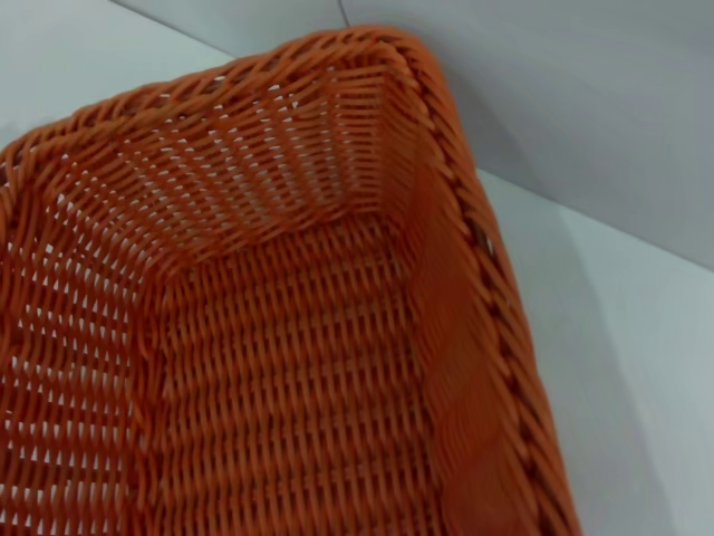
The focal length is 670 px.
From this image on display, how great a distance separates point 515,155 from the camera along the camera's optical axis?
0.323m

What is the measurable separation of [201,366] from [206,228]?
0.074 meters

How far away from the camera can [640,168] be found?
27.6 centimetres

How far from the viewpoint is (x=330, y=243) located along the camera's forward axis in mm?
367

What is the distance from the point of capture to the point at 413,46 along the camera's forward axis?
0.274 m

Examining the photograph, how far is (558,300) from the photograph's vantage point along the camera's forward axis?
31.8 centimetres

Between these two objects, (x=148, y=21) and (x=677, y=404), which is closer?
(x=677, y=404)

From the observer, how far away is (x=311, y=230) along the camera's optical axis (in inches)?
14.68

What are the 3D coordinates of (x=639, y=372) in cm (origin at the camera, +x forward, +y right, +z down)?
(30.0, 12.1, 4.5)

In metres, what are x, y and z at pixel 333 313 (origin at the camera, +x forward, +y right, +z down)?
(0.349, -0.016, 0.023)

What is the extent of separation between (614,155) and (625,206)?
0.113 feet

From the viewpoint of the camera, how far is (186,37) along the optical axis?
472 millimetres

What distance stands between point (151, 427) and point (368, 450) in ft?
0.378

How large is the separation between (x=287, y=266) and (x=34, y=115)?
243 millimetres

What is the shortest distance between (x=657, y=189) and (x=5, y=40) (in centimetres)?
49.6

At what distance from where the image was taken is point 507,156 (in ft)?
1.081

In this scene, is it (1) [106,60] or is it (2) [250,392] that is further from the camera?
(1) [106,60]

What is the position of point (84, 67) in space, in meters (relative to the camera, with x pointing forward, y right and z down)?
(0.487, -0.200, -0.144)

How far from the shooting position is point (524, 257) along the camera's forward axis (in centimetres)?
33.1
